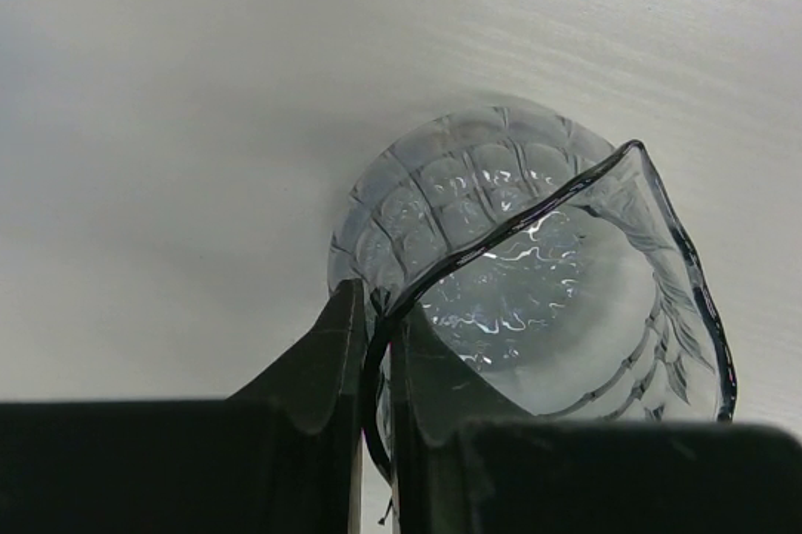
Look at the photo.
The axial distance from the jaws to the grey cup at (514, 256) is 3.0 cm.
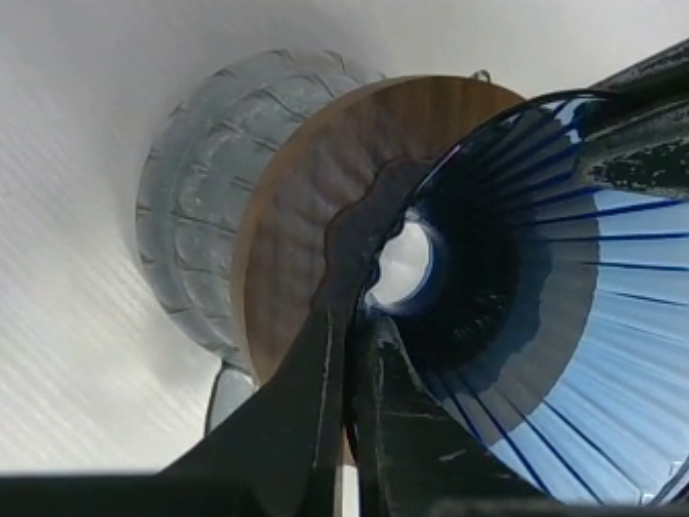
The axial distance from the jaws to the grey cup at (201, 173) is 9.4 cm.
